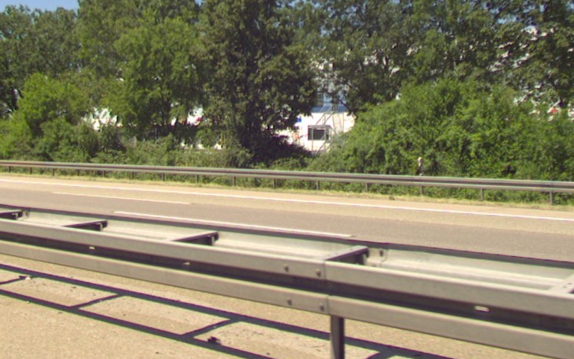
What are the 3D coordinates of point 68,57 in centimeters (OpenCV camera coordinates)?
(-2019, -1090, 6309)

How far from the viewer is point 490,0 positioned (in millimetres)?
36807

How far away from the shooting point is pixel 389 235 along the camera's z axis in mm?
12385

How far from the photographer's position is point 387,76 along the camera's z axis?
4502 centimetres

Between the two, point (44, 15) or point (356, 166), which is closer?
point (356, 166)

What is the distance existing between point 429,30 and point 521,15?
6.97 meters

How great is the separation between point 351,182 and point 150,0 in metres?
29.4

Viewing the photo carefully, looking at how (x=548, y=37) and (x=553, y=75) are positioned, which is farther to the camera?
(x=548, y=37)

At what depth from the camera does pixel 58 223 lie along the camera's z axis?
42.3 feet

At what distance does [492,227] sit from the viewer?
48.2ft

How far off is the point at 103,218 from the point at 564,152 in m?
15.5

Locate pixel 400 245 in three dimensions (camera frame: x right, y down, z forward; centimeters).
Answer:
(169, 95, 1107)

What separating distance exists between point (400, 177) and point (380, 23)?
15.2 meters

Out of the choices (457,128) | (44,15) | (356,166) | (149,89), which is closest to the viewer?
(457,128)

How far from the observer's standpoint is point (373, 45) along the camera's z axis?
38592 mm

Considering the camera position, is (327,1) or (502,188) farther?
(327,1)

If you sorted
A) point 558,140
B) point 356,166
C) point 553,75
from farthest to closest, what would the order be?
point 553,75 > point 356,166 > point 558,140

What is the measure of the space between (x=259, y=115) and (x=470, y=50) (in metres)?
12.9

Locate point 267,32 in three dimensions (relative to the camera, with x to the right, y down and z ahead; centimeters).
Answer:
(-85, -613, 3019)

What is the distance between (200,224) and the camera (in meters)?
13.5

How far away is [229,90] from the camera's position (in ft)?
105

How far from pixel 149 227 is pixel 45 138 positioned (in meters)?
29.2

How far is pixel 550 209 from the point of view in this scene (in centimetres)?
2074
